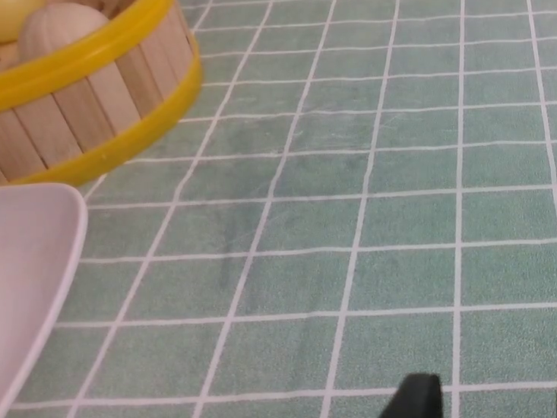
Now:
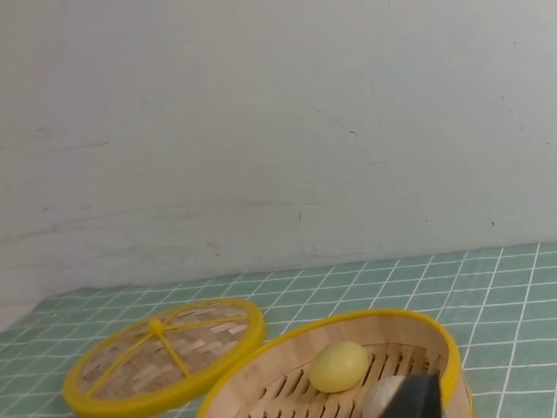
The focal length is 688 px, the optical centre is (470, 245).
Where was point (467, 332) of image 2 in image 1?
out of view
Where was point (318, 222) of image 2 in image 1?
out of view
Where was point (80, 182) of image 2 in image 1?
out of view
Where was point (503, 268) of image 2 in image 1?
out of view
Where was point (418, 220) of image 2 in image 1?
out of view
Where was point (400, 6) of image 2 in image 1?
out of view
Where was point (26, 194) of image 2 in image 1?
out of view
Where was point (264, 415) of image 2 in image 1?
out of view
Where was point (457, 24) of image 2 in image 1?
out of view
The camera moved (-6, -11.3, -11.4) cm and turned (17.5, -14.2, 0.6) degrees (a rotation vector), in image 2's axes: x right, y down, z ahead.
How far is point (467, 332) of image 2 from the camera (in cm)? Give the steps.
Same point in image 1: out of view, so can't triangulate
Depth by eye ≈ 74.0 cm
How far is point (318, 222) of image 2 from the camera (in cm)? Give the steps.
Same point in image 1: out of view, so can't triangulate
Depth by eye ≈ 96.7 cm
